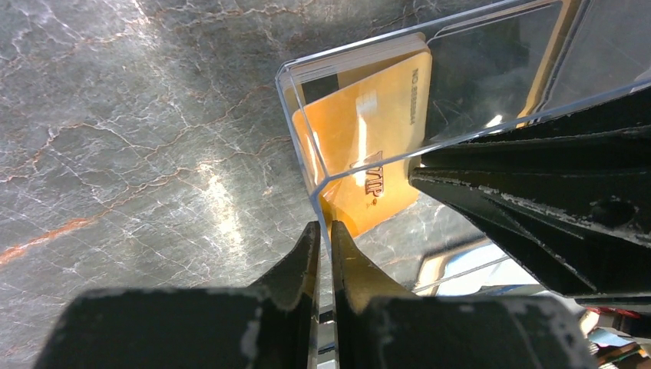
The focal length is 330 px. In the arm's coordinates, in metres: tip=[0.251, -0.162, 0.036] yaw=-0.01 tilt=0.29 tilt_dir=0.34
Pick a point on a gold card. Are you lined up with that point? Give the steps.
Gold card: pixel (367, 119)
Going straight down, the gripper lands at: (309, 179)
Offset right in the picture ≈ 0.018 m
Offset up in the picture ≈ 0.049 m
Picture right, in the arm's axes = (cos(yaw), sin(yaw)) = (cos(-0.01), sin(-0.01)) = (1.000, -0.010)
Picture up, in the arm's axes = (-sin(yaw), cos(yaw)) = (0.010, 1.000)
Move = offset right * picture right + offset up * picture up = 0.018 * (1.000, -0.010) + 0.049 * (0.010, 1.000) = (0.018, 0.049) m
Goal = tip + move = (0.251, -0.162) + (0.018, 0.049) = (0.269, -0.113) m
Distance to move = sqrt(0.018^2 + 0.049^2) = 0.052 m
Lined up (within 0.02 m)? 0.052 >= 0.02, so no
